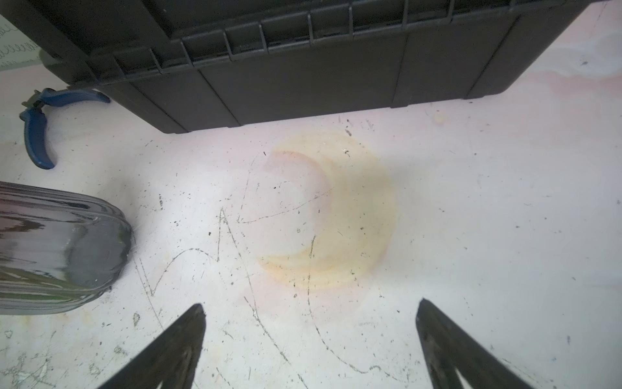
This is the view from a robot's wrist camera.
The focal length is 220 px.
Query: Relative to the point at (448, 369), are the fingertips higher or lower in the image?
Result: higher
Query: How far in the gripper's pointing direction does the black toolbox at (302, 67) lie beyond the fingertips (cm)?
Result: 13.7 cm
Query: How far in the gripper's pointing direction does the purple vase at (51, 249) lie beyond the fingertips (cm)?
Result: 6.9 cm
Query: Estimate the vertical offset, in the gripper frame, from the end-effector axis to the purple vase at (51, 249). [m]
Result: 0.028 m down
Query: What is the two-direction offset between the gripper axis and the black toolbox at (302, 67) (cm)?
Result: 0.6 cm to the left; 9.2 cm up
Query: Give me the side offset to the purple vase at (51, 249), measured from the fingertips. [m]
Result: 0.203 m to the left
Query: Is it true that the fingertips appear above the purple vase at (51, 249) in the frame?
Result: no
